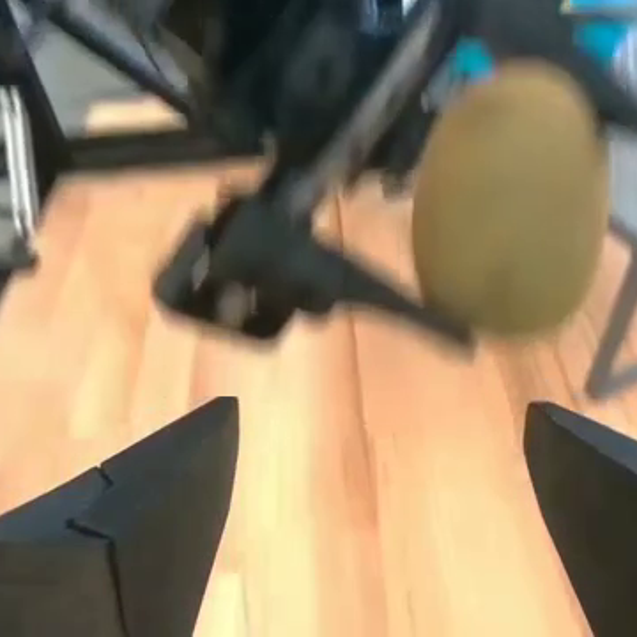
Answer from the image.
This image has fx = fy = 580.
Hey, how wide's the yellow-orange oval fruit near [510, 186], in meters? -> 0.050
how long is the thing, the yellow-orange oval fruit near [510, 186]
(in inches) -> 2.8
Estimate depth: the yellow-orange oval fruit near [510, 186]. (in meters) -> 0.141
